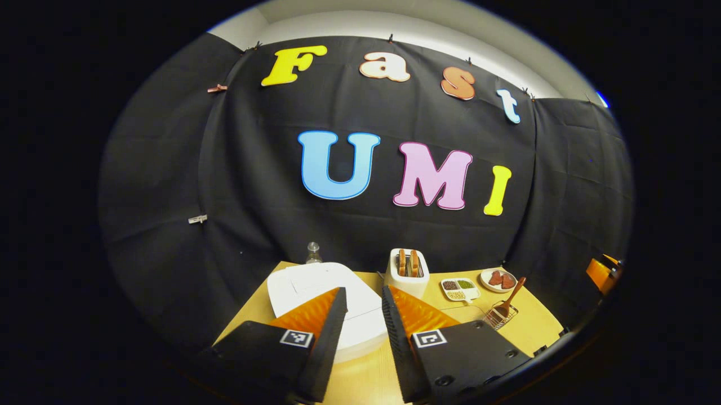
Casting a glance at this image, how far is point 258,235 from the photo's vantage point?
2.398ft

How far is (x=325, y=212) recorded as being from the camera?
2.380ft

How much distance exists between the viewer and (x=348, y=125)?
0.65 metres

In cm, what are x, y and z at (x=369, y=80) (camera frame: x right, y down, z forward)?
(3.5, -63.5, 60.5)

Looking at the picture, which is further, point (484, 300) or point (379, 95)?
point (379, 95)

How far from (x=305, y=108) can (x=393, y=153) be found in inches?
17.00

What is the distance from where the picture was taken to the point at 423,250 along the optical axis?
0.74m

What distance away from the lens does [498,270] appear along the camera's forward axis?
67.5 cm

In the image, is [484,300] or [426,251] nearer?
[484,300]

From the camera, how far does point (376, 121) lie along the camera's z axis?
0.65 metres

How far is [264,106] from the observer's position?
1.997 ft

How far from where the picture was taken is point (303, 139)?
26.09 inches

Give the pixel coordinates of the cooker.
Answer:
(307,280)

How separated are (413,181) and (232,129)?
2.756ft

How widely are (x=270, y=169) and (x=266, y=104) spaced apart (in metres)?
0.36

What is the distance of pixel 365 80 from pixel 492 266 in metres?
1.23

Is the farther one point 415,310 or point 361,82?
point 361,82

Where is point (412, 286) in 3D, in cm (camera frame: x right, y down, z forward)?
(15.0, 26.9, 47.9)
